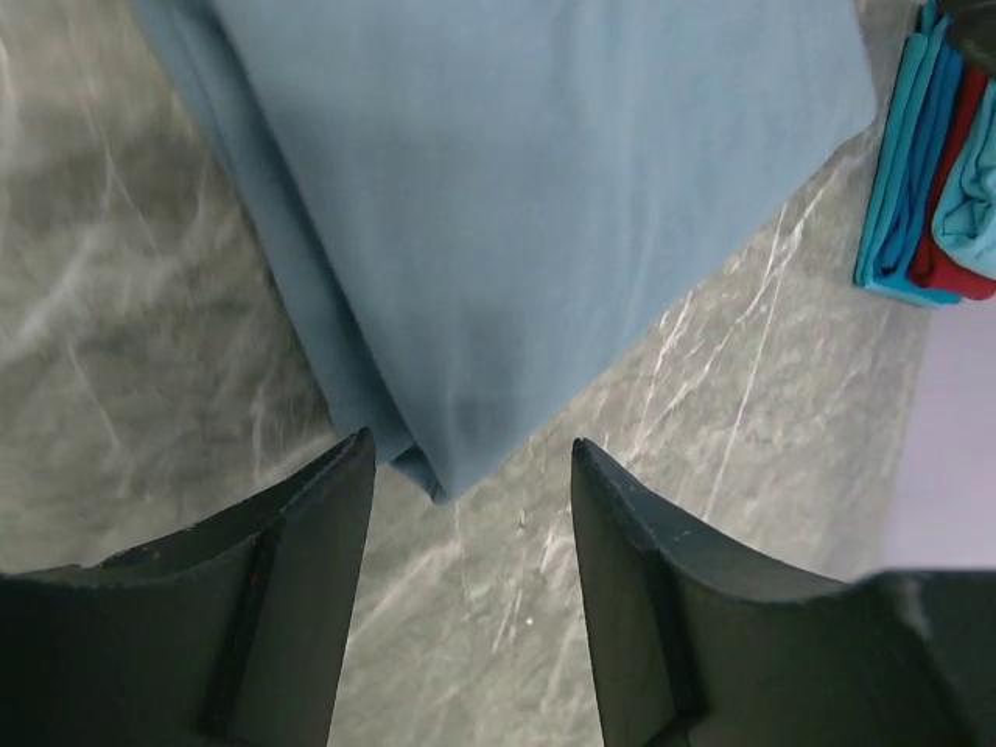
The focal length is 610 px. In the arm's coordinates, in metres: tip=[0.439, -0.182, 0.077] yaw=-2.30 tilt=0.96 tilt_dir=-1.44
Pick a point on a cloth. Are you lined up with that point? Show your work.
Cloth: pixel (486, 187)
Where the gripper would land, going straight down: (411, 426)
Error right in the picture ~ 0.021 m
Error up in the picture ~ 0.064 m
Picture right, in the arm's axes = (cos(yaw), sin(yaw)) = (cos(-2.30), sin(-2.30)) = (-0.666, -0.746)
Picture up, in the arm's axes = (-sin(yaw), cos(yaw)) = (0.746, -0.666)
Move = error right * picture right + error up * picture up = 0.021 * (-0.666, -0.746) + 0.064 * (0.746, -0.666) = (0.034, -0.058) m
Target = tip + move = (0.439, -0.182) + (0.034, -0.058) = (0.473, -0.240) m
Length of the move = sqrt(0.034**2 + (-0.058)**2) = 0.067 m
Lined up (within 0.02 m)? 0.067 >= 0.02, so no
